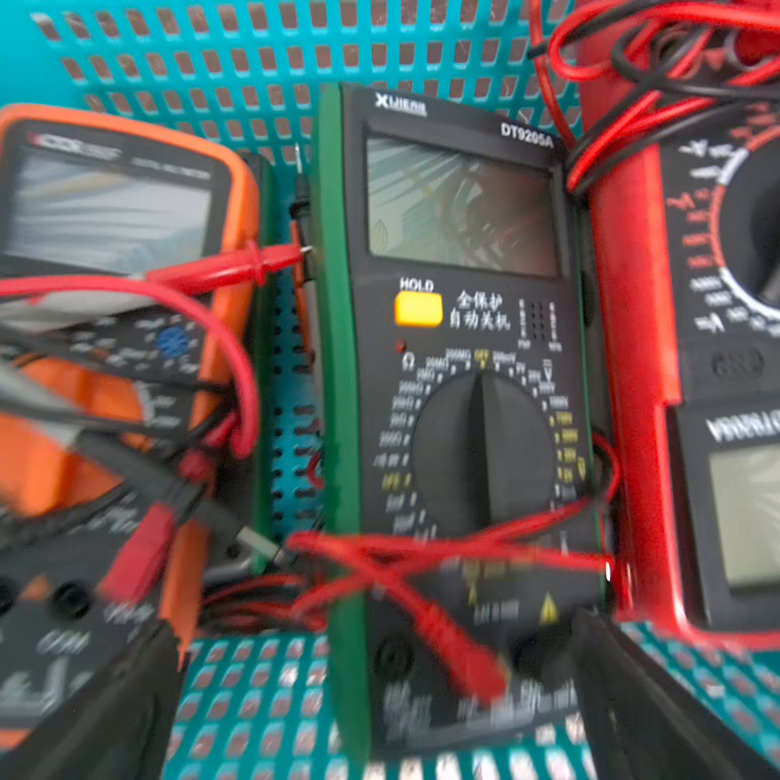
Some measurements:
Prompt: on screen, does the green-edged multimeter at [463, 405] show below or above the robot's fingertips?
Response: above

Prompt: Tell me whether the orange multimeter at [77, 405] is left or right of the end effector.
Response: left

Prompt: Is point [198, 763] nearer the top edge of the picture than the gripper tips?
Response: no

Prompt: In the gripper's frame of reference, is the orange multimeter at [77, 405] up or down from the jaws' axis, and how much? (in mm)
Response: 30 up

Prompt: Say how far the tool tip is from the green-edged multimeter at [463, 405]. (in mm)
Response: 55

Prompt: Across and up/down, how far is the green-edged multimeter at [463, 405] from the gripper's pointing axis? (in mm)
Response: 23 right and 32 up

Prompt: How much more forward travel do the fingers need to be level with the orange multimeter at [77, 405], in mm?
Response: 42

